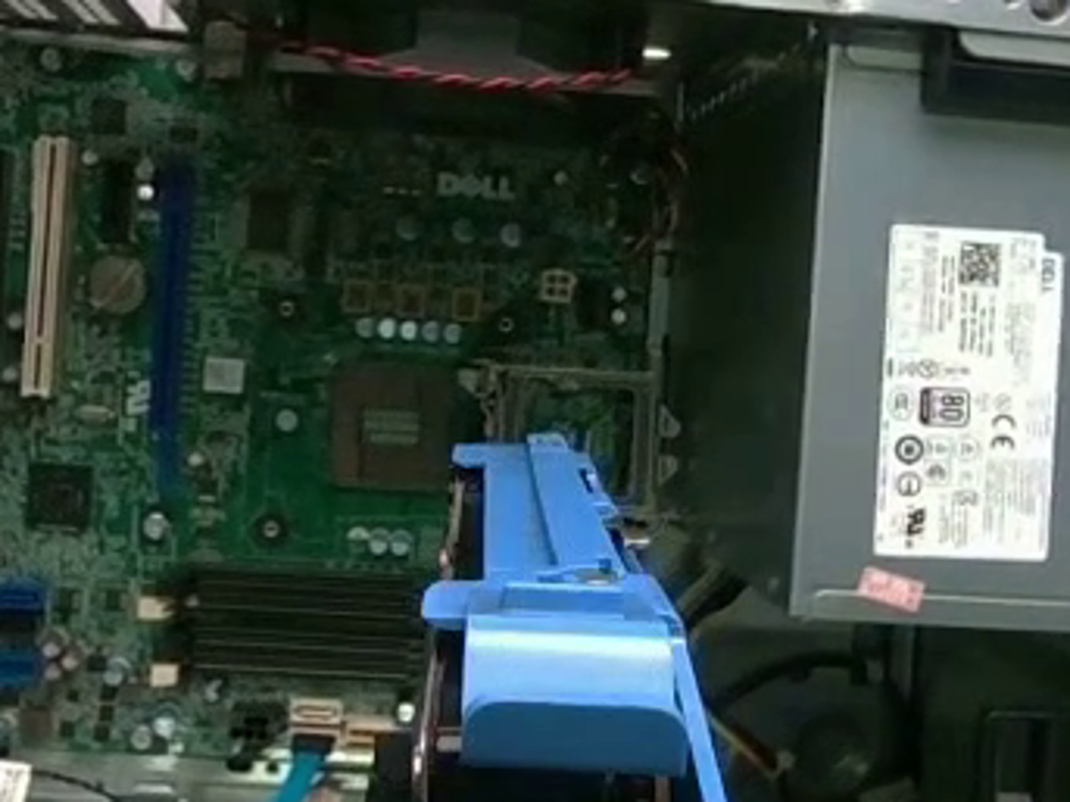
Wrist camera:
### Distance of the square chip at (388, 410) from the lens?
42.0 centimeters

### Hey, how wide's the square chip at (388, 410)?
4.0 centimeters

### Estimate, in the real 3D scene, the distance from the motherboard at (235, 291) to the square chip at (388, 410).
6.5 centimeters

